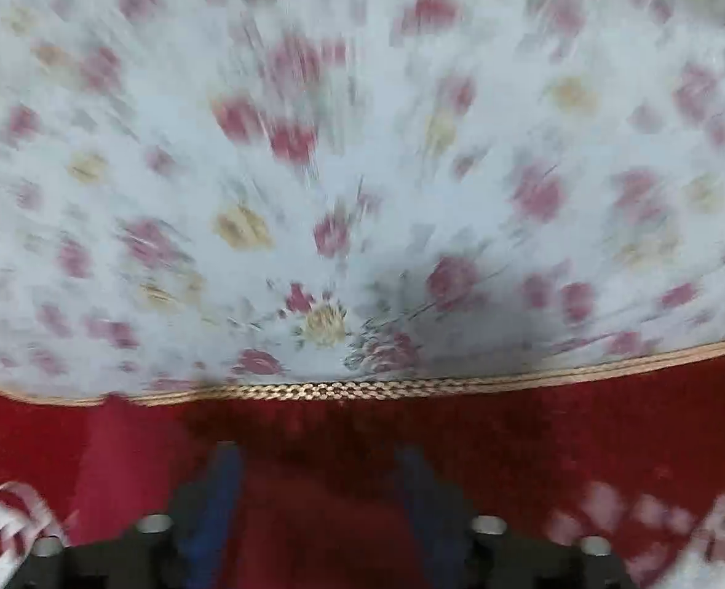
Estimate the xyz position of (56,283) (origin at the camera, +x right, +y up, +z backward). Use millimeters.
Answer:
(-201, 16, -192)

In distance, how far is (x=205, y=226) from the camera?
6.96 inches

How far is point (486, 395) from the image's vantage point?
0.658 feet

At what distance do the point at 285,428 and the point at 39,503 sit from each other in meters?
0.202

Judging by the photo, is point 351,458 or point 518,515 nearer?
point 518,515

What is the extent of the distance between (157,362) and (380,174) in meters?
0.176

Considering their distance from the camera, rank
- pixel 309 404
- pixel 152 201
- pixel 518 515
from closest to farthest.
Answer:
pixel 518 515
pixel 152 201
pixel 309 404

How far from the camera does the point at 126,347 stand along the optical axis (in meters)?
0.209

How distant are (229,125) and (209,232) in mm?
55

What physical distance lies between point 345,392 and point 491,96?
17.5cm

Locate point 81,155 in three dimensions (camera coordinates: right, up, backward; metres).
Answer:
(-0.158, 0.090, -0.166)

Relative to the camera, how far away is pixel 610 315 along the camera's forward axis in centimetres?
17.6

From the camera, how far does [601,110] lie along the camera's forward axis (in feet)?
0.493

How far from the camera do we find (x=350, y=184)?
168mm

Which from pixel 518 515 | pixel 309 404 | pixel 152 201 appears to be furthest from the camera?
pixel 309 404

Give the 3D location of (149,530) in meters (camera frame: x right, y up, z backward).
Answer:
(-0.047, -0.052, -0.062)

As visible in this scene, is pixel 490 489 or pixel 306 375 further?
pixel 306 375

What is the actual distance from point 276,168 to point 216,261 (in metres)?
0.057

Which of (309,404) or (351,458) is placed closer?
(351,458)

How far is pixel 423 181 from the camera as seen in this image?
0.165 meters

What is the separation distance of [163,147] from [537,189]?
184 mm

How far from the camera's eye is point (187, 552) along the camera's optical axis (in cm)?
6.1

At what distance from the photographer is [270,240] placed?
0.582ft
